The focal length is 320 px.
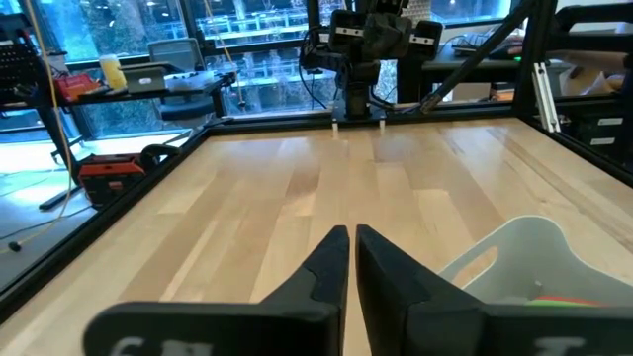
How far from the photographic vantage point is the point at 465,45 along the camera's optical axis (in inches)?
43.05

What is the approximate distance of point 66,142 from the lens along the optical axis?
7.152 ft

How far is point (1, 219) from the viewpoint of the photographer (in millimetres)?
2252

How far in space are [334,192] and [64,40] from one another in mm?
4061

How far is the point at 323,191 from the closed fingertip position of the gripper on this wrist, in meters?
0.378

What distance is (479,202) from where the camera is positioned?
42.1 cm

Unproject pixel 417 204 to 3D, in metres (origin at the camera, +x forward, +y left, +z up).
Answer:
(0.430, -0.132, -0.031)

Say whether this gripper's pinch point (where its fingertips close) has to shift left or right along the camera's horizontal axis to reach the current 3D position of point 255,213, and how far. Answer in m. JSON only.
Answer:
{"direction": "left", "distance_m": 0.100}

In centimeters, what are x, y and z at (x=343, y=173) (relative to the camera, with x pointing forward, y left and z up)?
(53.4, -4.0, 1.3)

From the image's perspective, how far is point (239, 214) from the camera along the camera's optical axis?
0.451 meters

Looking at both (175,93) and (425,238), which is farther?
(175,93)

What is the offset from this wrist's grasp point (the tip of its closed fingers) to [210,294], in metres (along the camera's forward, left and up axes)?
(0.213, 0.121, -0.095)

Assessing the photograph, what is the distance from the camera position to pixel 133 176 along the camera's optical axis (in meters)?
2.020

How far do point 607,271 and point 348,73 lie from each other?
1.761ft

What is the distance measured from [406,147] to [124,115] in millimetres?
3615

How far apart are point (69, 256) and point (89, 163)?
2.048m

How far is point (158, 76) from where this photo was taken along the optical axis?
1901 mm

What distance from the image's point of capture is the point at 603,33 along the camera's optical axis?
2.426ft

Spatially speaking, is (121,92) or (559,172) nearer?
(559,172)

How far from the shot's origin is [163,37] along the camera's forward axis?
3238 millimetres

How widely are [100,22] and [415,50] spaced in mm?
3758

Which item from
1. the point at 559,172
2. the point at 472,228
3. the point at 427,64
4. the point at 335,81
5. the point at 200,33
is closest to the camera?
the point at 472,228

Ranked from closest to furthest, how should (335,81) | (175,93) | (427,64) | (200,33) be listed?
(335,81)
(427,64)
(175,93)
(200,33)

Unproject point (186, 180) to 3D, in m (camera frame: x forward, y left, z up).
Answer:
(0.569, 0.237, 0.001)

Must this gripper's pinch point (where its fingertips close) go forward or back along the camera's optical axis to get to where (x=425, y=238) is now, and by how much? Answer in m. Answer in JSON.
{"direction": "forward", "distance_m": 0.255}

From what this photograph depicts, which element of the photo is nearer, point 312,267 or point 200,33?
point 312,267

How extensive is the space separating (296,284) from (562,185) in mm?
508
